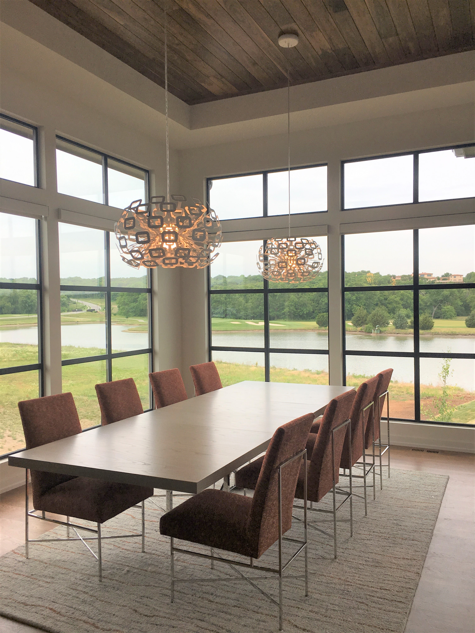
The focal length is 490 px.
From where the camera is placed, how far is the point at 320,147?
5.98 metres

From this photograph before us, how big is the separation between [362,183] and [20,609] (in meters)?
5.26

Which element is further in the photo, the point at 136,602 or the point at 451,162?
the point at 451,162

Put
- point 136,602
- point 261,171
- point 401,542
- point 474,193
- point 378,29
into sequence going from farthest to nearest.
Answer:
point 261,171
point 474,193
point 378,29
point 401,542
point 136,602

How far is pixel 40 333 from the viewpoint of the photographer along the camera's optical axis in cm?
477

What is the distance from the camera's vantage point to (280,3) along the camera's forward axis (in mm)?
4027

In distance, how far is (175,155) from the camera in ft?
22.5

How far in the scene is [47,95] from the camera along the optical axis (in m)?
4.74

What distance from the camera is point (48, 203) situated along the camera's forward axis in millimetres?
4699

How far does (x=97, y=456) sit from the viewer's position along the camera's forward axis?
2.61 m

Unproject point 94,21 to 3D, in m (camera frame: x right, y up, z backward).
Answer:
(-1.26, 2.58, -4.27)

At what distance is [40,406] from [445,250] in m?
4.52

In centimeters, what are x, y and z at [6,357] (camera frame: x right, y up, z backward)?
(-211, -37, -443)

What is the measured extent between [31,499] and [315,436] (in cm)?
245

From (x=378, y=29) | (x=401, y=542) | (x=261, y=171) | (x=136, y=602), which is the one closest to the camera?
(x=136, y=602)

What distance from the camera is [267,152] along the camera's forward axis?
248 inches

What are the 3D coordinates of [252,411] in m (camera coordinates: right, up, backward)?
(0.11, -0.71, -3.64)

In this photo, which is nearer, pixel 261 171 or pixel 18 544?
pixel 18 544

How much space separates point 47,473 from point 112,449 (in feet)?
1.80

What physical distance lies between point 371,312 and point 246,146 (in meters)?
2.72

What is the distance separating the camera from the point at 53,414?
3.15 meters

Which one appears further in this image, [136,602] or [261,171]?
[261,171]

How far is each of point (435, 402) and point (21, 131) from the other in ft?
17.0
